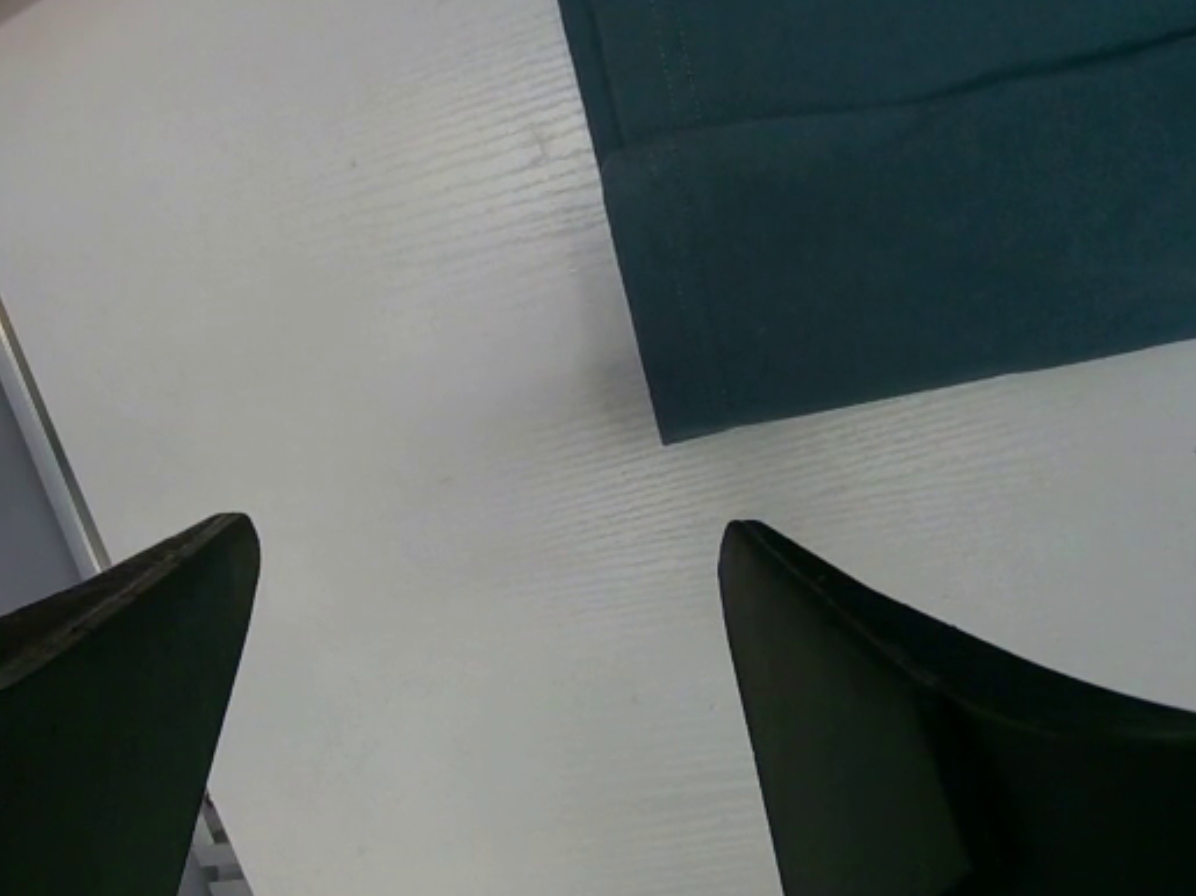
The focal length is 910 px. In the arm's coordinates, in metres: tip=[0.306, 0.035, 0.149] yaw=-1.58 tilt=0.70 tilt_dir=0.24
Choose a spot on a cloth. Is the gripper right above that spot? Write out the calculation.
Cloth: pixel (930, 117)
Where the gripper would land: (593, 397)
Error right in the picture ≈ 0.088 m
Error up in the picture ≈ 0.079 m
Picture right, in the arm's axes = (cos(yaw), sin(yaw)) = (cos(-1.58), sin(-1.58)) = (-0.009, -1.000)
Picture up, in the arm's axes = (-sin(yaw), cos(yaw)) = (1.000, -0.009)
Move = error right × picture right + error up × picture up = 0.088 × (-0.009, -1.000) + 0.079 × (1.000, -0.009) = (0.078, -0.089) m
Goal = tip + move = (0.306, 0.035) + (0.078, -0.089) = (0.384, -0.054) m
Length of the move = √(0.078² + (-0.089)²) = 0.118 m
Lined up (within 0.02 m)? 0.118 ≥ 0.02, so no
